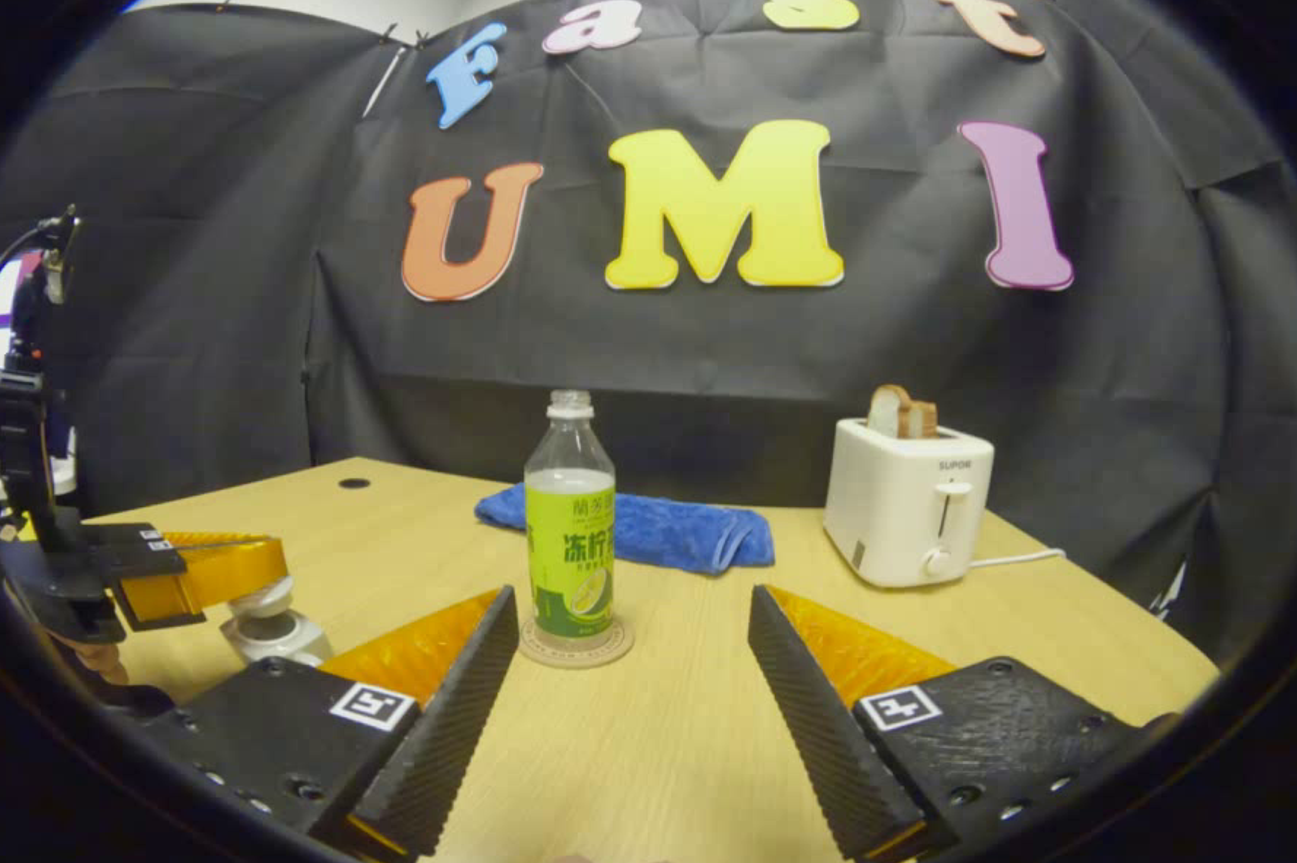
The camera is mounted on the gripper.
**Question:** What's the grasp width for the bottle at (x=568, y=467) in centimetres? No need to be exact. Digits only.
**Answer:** 6

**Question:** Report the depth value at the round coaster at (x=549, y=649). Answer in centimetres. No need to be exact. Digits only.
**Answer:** 29

